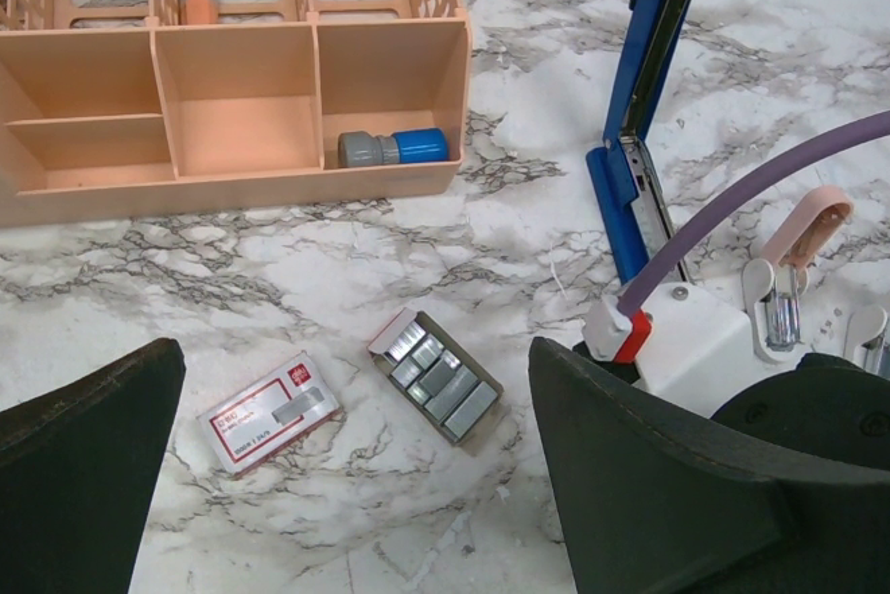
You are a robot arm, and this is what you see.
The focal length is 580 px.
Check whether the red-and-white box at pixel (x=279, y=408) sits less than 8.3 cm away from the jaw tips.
No
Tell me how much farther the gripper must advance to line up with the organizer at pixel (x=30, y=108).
Roughly 19.8 cm.
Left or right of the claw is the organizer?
Pretty sure it's left.
